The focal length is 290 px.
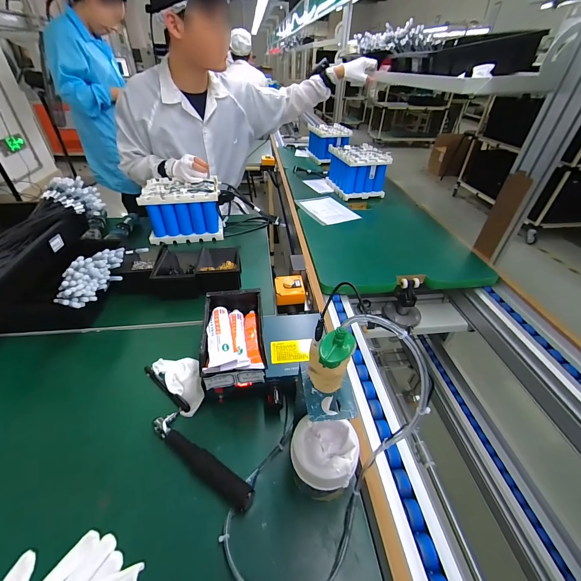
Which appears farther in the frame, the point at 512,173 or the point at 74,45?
the point at 74,45

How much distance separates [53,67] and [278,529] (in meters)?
2.002

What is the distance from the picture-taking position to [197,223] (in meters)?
0.928

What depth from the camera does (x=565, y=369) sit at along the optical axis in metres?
0.526

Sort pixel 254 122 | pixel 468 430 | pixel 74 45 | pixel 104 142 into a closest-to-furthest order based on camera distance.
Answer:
pixel 468 430
pixel 254 122
pixel 74 45
pixel 104 142

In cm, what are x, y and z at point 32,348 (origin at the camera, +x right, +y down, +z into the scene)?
(-53.5, 12.0, 59.1)

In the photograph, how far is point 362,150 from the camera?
1137mm

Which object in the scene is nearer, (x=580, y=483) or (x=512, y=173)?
(x=512, y=173)

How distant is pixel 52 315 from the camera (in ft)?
2.002

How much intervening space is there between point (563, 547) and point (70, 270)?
44.99 inches

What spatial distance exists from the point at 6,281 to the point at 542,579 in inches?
47.53

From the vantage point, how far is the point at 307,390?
308mm

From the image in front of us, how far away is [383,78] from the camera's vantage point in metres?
0.987

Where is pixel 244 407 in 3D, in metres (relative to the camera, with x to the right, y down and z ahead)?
(-0.083, 0.211, 0.514)

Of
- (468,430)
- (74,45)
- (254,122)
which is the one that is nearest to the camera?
(468,430)

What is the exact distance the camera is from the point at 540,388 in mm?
560

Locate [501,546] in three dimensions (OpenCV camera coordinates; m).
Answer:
(0.484, 0.588, 0.656)

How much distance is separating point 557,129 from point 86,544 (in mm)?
1093

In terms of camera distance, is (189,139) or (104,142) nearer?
(189,139)

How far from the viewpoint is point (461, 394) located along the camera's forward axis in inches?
33.88

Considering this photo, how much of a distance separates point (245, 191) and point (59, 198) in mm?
2119

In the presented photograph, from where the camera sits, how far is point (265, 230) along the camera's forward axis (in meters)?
1.031

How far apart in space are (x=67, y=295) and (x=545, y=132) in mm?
1061
